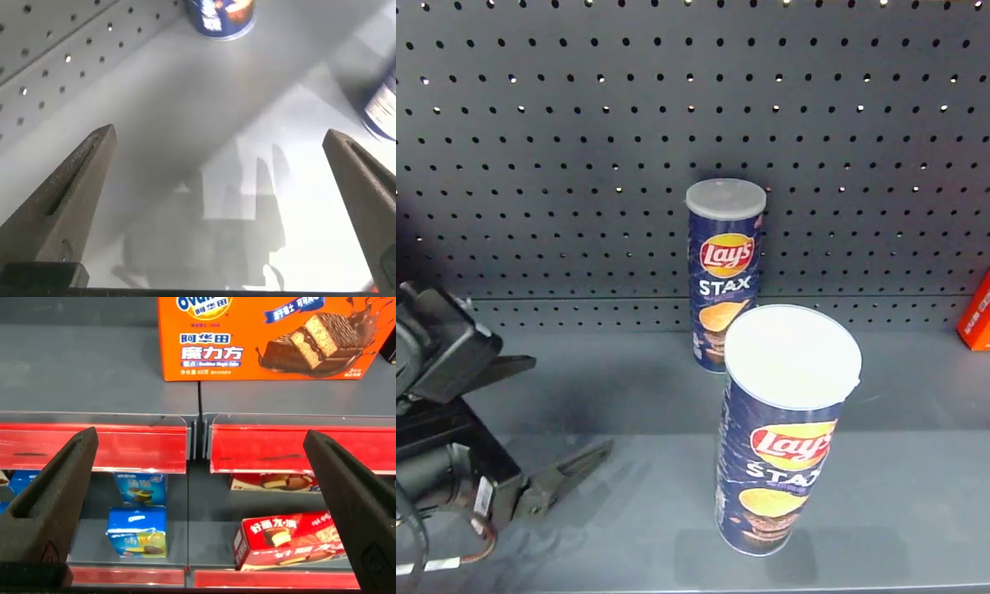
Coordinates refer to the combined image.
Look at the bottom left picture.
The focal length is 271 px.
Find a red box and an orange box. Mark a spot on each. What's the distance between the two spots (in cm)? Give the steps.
Red box: at (293, 540), depth: about 45.3 cm
Orange box: at (263, 338), depth: about 20.5 cm
Gap in the image plane: about 27.1 cm
Depth gap = 45.3 - 20.5 = 24.8 cm
Distance = sqrt(gap in the image plane^2 + depth gap^2) = sqrt(27.1^2 + 24.8^2) = 36.7 cm
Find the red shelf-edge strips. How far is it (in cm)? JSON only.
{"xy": [119, 445], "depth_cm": 21.5}
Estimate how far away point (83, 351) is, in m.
0.264
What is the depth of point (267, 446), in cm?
21.4
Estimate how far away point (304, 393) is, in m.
0.225
